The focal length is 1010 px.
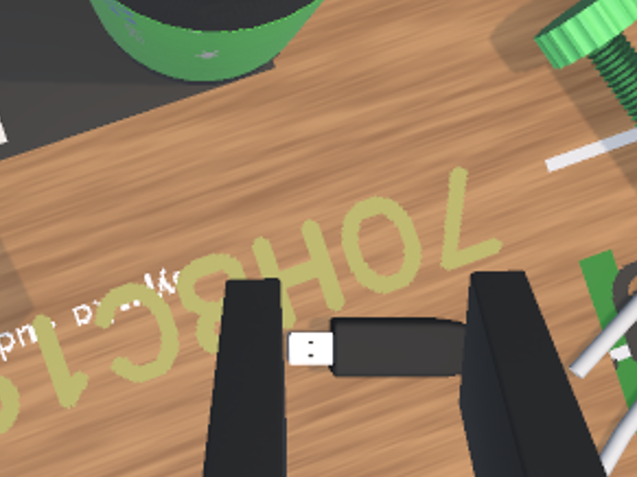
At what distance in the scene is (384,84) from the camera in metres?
0.28

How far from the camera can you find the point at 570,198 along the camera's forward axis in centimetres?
28.9

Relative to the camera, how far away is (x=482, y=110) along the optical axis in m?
0.28

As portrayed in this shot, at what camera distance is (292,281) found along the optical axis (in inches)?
11.01

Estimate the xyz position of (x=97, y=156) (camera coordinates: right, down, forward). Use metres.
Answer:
(-0.060, -0.022, 0.270)

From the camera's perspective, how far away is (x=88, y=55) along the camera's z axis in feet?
0.88

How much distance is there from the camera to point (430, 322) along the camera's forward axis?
0.28 meters

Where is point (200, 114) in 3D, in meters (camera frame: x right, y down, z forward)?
(-0.032, -0.034, 0.273)

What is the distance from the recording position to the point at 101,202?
0.890ft

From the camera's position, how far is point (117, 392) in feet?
0.90
